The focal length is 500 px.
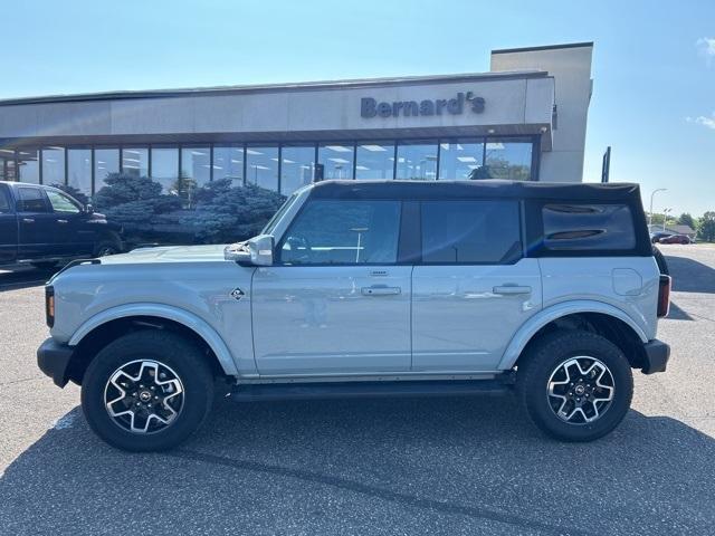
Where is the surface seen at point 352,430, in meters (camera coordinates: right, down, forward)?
(-0.04, 1.23, 3.81)

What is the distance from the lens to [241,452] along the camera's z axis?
3.44 m

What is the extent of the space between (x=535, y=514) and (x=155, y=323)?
2.72 m

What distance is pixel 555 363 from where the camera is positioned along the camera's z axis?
360 cm

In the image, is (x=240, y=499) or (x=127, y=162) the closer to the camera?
(x=240, y=499)

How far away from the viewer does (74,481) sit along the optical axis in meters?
3.03

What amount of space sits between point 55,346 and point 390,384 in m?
2.33

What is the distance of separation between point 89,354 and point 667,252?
2902 centimetres

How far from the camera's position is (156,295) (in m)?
3.42

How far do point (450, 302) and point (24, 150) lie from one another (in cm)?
2122

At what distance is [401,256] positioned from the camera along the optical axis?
361 cm

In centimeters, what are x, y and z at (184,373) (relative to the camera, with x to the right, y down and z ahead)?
(-117, 71, 341)

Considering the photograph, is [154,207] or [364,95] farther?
[154,207]

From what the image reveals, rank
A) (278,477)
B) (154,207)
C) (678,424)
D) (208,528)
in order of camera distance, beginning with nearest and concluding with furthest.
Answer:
(208,528)
(278,477)
(678,424)
(154,207)

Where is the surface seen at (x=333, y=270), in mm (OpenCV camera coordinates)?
(-167, 19, 3506)

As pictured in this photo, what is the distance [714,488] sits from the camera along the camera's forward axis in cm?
304

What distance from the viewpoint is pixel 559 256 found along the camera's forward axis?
12.1 ft

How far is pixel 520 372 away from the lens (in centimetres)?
369

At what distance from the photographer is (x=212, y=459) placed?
3.34 meters

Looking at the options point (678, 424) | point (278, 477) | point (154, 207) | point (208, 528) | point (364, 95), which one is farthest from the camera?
point (154, 207)

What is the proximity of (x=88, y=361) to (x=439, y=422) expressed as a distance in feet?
8.80

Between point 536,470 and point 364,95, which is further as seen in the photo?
point 364,95

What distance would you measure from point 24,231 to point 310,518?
975cm
